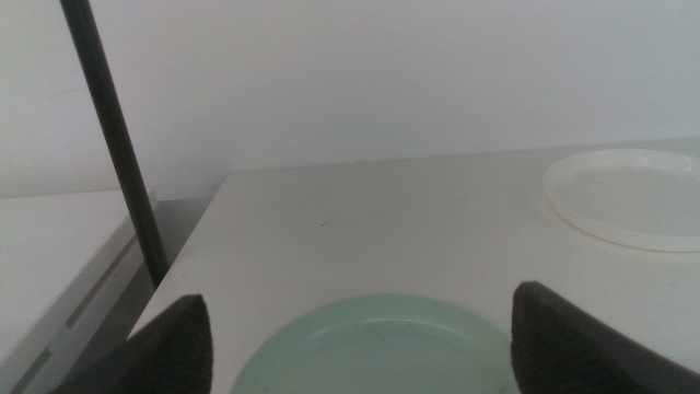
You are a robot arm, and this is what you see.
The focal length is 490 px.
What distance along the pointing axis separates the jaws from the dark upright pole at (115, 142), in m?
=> Close to 0.296 metres.
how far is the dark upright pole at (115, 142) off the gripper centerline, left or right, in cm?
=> It's 19.4 centimetres left.
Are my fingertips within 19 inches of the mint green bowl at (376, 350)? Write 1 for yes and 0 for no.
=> 1
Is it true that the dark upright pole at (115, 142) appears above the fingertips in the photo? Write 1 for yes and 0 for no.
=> 1.
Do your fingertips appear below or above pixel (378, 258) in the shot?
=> The fingertips appear below pixel (378, 258) in the shot.
